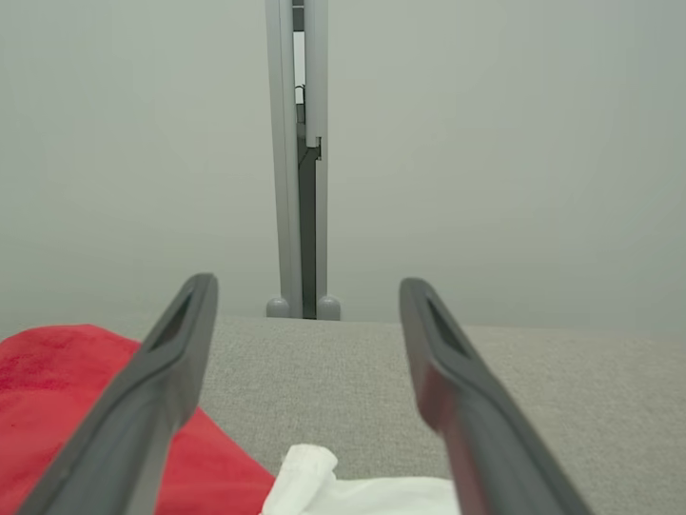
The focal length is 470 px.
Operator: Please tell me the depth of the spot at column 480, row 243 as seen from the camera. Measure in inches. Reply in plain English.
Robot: About 28.2 in.
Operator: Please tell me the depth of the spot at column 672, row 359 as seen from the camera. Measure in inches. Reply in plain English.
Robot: About 15.8 in.
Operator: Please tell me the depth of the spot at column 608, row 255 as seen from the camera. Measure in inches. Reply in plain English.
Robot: About 27.8 in.
